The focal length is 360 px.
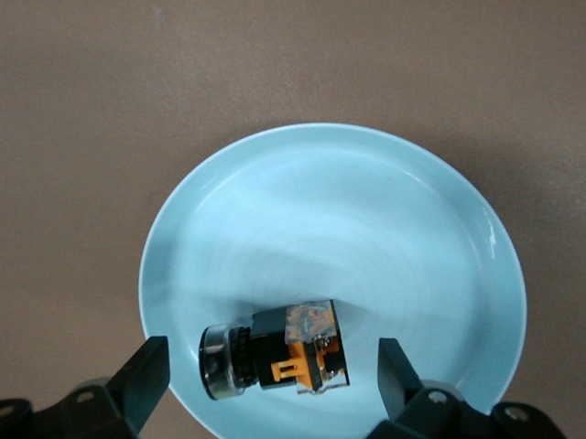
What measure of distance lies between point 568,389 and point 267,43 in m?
0.227

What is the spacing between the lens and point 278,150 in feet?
0.529

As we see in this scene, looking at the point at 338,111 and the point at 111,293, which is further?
the point at 111,293

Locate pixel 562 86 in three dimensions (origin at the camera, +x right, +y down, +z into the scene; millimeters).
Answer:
(114, -59, 150)

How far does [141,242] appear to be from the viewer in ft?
0.644

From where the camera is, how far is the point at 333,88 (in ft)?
0.537

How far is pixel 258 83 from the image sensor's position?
6.62 inches

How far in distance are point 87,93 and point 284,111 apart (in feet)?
0.340

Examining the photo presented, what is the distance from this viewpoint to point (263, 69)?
0.546 feet

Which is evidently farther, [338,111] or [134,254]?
[134,254]

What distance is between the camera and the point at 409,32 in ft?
0.505

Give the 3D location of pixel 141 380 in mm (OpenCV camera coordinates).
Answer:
(-54, 55, 124)

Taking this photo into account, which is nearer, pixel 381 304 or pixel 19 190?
pixel 381 304

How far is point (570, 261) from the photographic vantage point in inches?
6.51

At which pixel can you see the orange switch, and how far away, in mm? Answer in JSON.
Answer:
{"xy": [294, 350], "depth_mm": 157}

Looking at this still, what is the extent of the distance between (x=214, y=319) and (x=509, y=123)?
17.4 centimetres

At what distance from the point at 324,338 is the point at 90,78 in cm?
17.4

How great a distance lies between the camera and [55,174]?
0.639 ft
